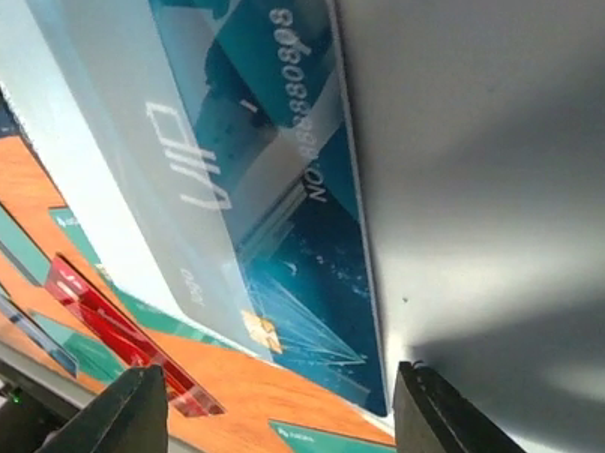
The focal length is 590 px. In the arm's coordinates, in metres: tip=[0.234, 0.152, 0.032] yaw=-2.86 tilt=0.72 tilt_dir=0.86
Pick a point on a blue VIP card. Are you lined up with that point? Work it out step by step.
Blue VIP card: at (201, 71)
Where the gripper would land if lowered vertically: (324, 339)
Error right in the picture: about -0.022 m
Error up in the picture: about 0.047 m
Picture right, in the arm's axes = (cos(yaw), sin(yaw)) = (cos(-2.86), sin(-2.86)) = (-0.961, -0.278)
Picture up, in the arm's axes = (-sin(yaw), cos(yaw)) = (0.278, -0.961)
Move = error right * picture right + error up * picture up = -0.022 * (-0.961, -0.278) + 0.047 * (0.278, -0.961) = (0.034, -0.039) m
New position = tip + move = (0.234, 0.152) + (0.034, -0.039) = (0.268, 0.113) m
Length of the move = sqrt(0.034^2 + (-0.039)^2) = 0.052 m
Lined up (within 0.02 m)? 0.052 >= 0.02, so no
